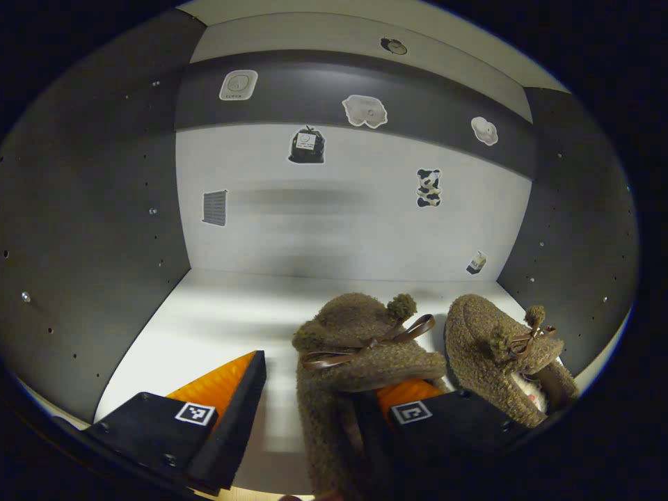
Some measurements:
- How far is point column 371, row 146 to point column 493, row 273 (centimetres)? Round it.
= 31
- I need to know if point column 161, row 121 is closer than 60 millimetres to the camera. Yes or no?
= No.
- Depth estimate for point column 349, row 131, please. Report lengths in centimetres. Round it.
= 19
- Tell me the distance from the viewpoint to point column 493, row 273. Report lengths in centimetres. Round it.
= 32
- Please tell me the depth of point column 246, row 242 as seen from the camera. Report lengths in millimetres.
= 251
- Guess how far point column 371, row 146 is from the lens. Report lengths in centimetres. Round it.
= 20
